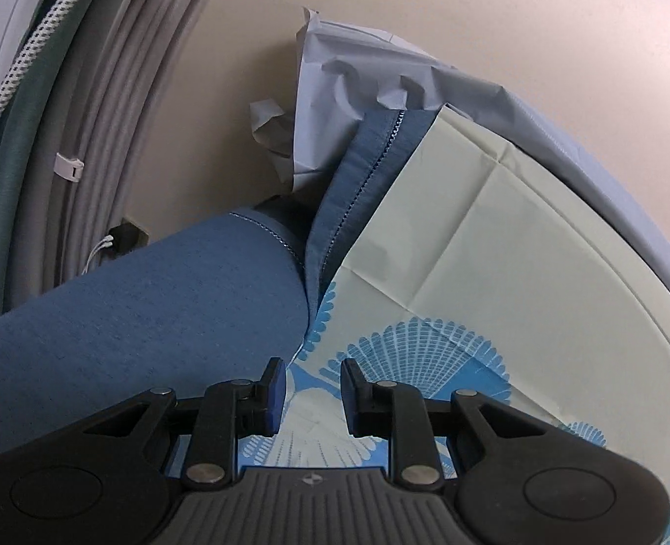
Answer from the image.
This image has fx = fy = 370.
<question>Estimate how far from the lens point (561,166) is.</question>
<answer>Looks like 42.0 centimetres.</answer>
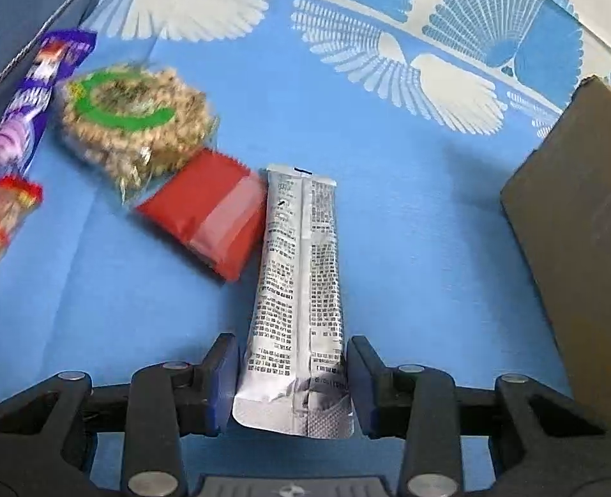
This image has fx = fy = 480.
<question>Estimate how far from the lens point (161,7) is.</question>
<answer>Looks like 38.9 centimetres.</answer>
